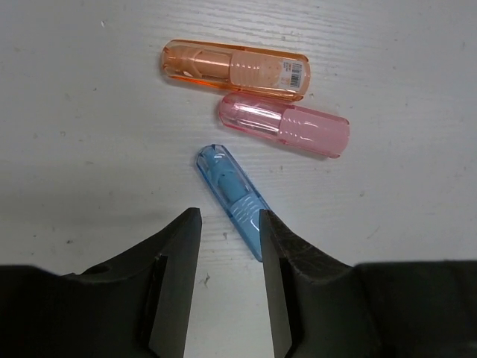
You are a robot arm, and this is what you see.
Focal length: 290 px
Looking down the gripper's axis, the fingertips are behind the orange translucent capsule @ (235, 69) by 3 inches.
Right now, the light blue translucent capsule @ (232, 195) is 1 inch from the gripper tips.
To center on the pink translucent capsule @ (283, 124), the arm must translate right.
